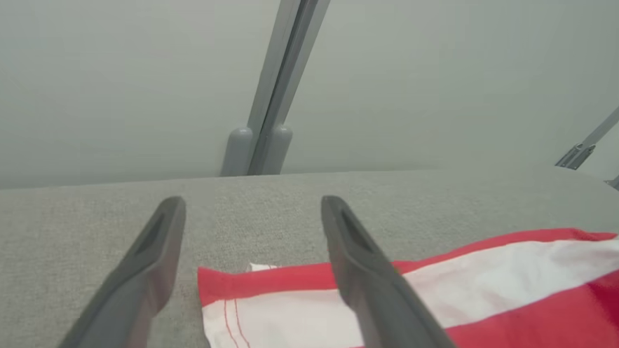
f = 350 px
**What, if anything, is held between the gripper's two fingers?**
The gripper doesn't appear to be holding anything.

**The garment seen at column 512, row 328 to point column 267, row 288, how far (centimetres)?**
14.4 centimetres

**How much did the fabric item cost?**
Can't tell from the photo.

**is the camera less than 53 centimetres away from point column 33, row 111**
yes

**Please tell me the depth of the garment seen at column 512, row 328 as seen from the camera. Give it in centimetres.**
21.8 centimetres

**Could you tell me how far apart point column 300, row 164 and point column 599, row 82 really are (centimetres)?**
72.7 centimetres

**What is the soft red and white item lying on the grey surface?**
A piece of cloth, possibly a garment.

